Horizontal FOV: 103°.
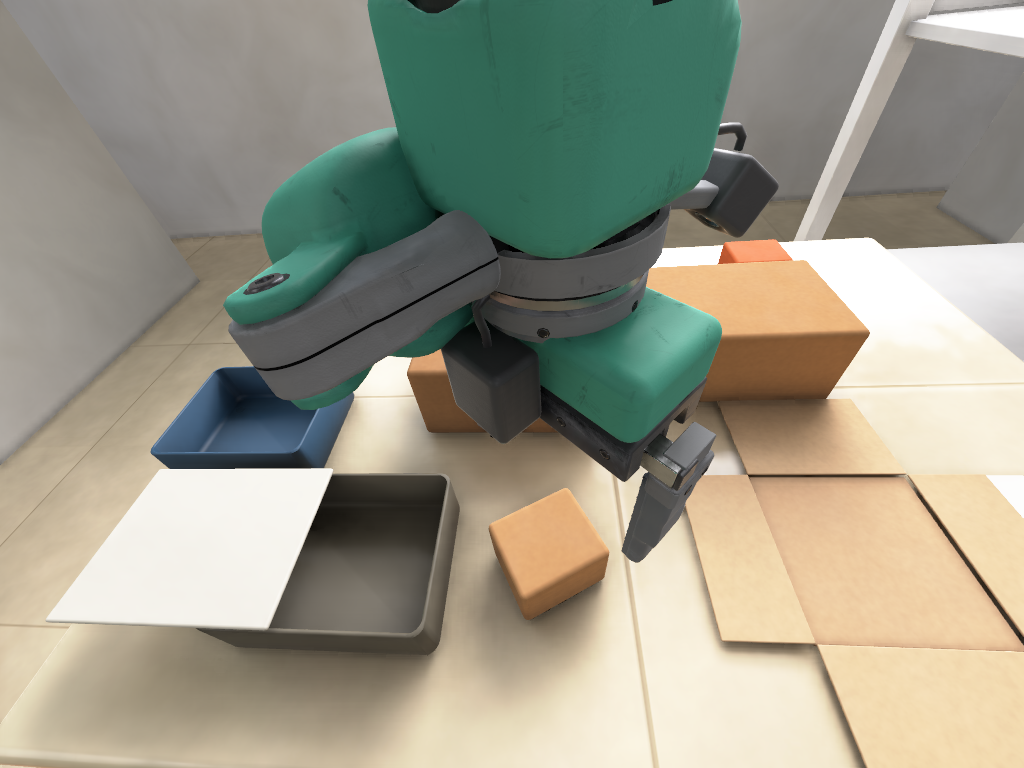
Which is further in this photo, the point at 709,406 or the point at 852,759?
the point at 709,406

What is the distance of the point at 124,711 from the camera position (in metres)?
0.284

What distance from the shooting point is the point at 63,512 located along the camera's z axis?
1362 mm

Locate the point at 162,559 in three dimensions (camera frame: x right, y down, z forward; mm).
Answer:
(-255, 128, 299)

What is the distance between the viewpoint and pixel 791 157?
2358mm

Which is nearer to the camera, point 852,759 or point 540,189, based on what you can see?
point 540,189

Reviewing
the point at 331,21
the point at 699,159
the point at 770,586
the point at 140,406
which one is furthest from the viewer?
the point at 331,21

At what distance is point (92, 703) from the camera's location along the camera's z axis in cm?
28.9

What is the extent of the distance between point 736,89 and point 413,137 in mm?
2792

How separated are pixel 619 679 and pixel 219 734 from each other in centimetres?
26.7

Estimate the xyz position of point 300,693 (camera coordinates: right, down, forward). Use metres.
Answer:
(-0.146, 0.214, 0.283)

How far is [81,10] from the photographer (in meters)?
2.055

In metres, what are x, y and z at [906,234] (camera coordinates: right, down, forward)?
(2.054, -0.778, 2.132)

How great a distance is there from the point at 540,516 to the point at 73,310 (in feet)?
8.091

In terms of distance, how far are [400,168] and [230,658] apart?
1.204ft

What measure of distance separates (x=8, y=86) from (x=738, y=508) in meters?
2.771

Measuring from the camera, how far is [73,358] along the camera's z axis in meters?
1.778

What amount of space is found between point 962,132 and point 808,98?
90.4 centimetres

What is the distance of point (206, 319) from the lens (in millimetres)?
2130

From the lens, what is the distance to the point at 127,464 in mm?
1485

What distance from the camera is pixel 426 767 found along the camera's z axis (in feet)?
0.822

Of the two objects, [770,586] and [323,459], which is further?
[323,459]

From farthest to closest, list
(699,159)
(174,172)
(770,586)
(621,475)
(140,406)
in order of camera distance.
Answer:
(174,172) > (140,406) > (770,586) > (621,475) > (699,159)
